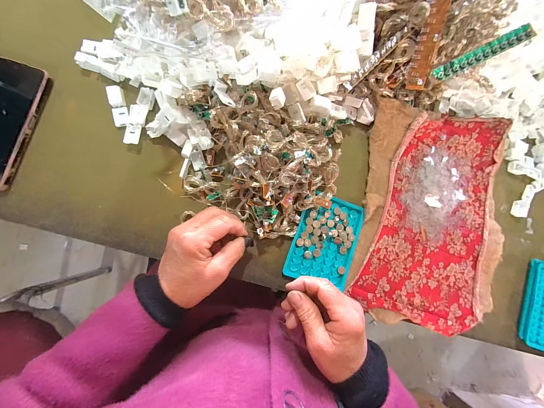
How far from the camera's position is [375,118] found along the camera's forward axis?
1.202 ft

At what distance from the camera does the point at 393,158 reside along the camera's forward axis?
36.9 centimetres

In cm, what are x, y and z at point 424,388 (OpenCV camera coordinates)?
(67.9, 82.1, 104.9)

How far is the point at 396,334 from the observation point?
3.540 feet

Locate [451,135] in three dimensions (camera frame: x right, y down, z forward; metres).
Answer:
(0.298, -0.113, 0.390)

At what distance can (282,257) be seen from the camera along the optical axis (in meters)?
0.34

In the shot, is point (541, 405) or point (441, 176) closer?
point (441, 176)

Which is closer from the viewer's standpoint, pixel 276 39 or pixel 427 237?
pixel 276 39

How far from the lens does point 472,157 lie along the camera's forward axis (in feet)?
1.28

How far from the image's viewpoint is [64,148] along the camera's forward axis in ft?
1.04

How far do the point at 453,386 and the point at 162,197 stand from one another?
4.864ft

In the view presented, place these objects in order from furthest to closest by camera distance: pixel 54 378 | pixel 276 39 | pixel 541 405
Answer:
1. pixel 541 405
2. pixel 276 39
3. pixel 54 378

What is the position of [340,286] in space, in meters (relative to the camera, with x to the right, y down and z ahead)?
(0.100, 0.120, 0.344)

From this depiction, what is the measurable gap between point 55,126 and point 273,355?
408mm

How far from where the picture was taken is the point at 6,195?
301 mm

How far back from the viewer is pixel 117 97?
0.33 metres

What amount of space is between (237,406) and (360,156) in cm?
35.4

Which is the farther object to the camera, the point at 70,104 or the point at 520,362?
the point at 520,362

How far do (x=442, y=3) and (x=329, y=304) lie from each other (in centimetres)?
39.3

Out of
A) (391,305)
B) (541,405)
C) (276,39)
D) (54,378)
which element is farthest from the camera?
(541,405)

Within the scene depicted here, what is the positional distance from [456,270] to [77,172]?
1.879 feet

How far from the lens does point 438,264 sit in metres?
0.37

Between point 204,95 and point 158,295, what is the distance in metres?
0.26
